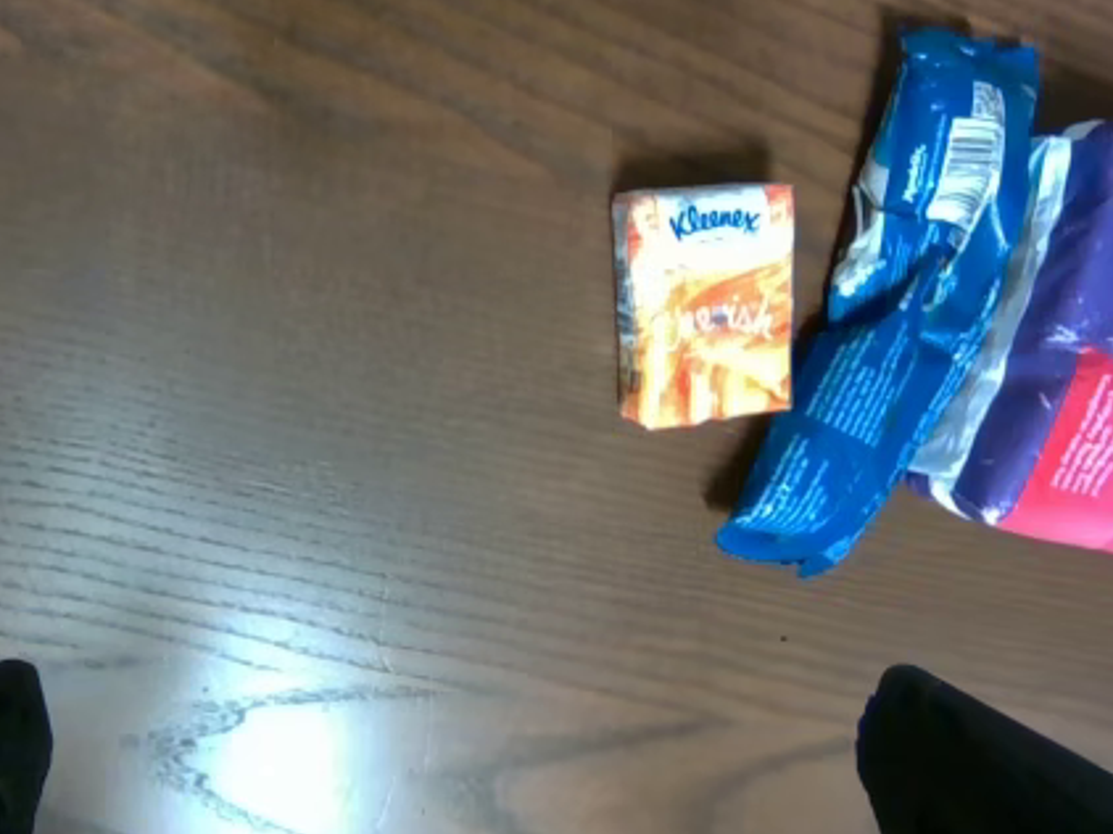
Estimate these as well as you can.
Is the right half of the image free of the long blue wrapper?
no
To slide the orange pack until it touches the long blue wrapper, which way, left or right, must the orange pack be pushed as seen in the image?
right
